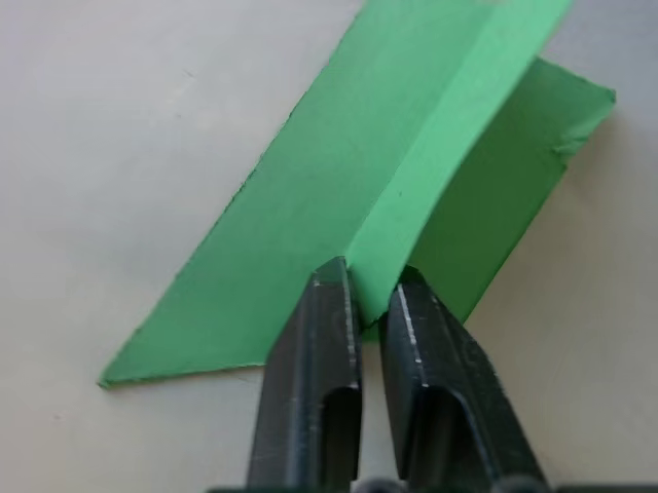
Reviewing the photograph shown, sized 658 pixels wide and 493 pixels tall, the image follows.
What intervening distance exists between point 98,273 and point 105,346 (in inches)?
0.83

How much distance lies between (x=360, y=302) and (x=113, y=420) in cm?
6.9

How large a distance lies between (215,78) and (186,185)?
3.9 centimetres

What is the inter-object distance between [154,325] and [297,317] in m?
0.054

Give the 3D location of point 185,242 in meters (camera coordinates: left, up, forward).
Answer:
(0.041, 0.001, 0.115)

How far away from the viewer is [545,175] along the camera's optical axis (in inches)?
3.96

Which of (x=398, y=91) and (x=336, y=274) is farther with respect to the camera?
(x=398, y=91)

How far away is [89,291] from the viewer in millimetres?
111

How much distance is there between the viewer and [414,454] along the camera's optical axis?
6.5 centimetres

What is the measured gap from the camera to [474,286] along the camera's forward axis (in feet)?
0.316

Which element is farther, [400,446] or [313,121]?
[313,121]

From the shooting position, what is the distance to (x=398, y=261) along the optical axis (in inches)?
3.27

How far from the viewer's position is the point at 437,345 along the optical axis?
2.58 inches

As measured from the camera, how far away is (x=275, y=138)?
12.3 cm

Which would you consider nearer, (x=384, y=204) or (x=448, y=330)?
(x=448, y=330)

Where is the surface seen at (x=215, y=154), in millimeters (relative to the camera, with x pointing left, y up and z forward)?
(35, 28, 124)

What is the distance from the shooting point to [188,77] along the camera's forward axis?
134mm

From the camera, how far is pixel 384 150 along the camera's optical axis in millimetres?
114

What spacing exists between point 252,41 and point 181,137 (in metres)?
0.042

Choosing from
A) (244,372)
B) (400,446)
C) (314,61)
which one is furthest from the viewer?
(314,61)

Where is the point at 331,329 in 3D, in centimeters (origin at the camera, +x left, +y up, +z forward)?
(0.0, -1.4, 6.7)

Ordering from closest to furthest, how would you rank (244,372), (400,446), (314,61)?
(400,446)
(244,372)
(314,61)
